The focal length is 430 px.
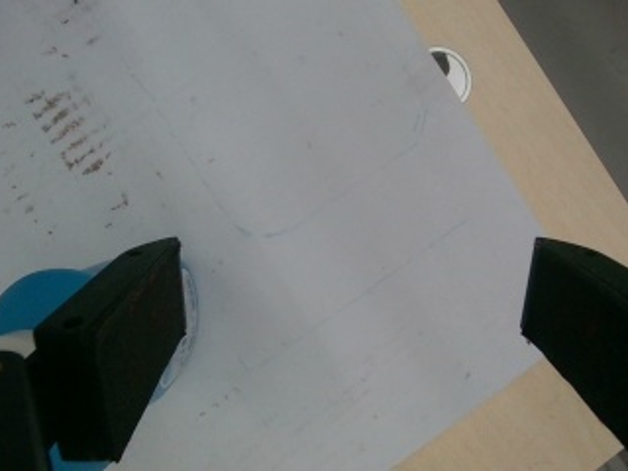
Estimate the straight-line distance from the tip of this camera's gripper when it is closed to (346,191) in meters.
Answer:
0.223

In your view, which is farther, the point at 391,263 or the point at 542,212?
the point at 542,212

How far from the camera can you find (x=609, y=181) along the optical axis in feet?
1.222

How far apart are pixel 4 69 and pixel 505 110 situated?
0.396 meters

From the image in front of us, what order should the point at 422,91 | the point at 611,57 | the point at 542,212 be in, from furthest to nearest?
the point at 611,57 > the point at 542,212 > the point at 422,91

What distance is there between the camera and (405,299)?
332mm

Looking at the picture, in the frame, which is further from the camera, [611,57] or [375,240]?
[611,57]

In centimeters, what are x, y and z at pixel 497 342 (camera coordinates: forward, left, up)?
(33.8, -14.6, -8.5)

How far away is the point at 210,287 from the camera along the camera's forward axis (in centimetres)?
31.9

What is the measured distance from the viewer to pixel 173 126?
1.051 ft

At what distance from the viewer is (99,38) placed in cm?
31.7

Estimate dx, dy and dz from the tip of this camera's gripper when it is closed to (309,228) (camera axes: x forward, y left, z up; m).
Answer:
(0.215, 0.012, 0.012)

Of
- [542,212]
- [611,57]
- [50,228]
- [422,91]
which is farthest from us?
[611,57]

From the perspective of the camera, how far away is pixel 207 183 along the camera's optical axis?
0.321 meters

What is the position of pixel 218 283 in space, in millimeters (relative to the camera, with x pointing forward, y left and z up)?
(320, 71, -36)

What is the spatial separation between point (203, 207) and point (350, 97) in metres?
0.142

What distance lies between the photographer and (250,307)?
1.054ft

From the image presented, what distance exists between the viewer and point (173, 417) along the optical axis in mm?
314

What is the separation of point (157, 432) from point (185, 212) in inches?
6.43

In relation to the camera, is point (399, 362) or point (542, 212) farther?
point (542, 212)

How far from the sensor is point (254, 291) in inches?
12.68

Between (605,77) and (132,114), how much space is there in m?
1.169

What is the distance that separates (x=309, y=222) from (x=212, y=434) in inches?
6.84

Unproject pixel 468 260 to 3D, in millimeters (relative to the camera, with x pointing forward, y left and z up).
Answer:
(338, -122, -19)

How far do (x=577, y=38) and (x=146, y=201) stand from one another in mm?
1161

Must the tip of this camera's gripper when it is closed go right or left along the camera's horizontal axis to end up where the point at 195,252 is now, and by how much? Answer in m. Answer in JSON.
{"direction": "left", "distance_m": 0.097}

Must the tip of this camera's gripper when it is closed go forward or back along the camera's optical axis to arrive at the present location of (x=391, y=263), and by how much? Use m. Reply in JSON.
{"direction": "forward", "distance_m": 0.220}
